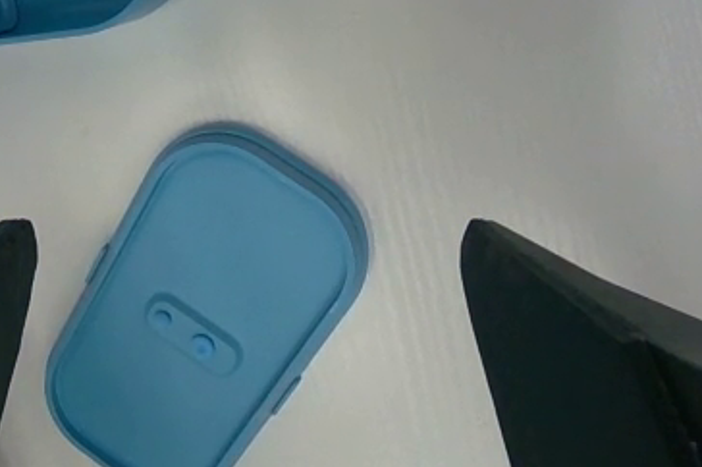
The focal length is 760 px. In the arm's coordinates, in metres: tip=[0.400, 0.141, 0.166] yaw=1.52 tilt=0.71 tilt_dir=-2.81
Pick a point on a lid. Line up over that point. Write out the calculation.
Lid: pixel (247, 236)
Where the gripper would land: (375, 106)
Offset right in the picture ~ -0.051 m
Offset up in the picture ~ -0.056 m
Picture right, in the arm's axes = (cos(yaw), sin(yaw)) = (cos(1.52), sin(1.52)) = (0.051, 0.999)
Picture up, in the arm's axes = (-sin(yaw), cos(yaw)) = (-0.999, 0.051)
Move = offset right * picture right + offset up * picture up = -0.051 * (0.051, 0.999) + (-0.056) * (-0.999, 0.051) = (0.053, -0.054) m
New position = tip + move = (0.400, 0.141) + (0.053, -0.054) = (0.453, 0.087) m
Distance to move = sqrt(0.053**2 + (-0.054)**2) = 0.076 m
Lined up to begin with (within 0.02 m)? 0.076 >= 0.02, so no
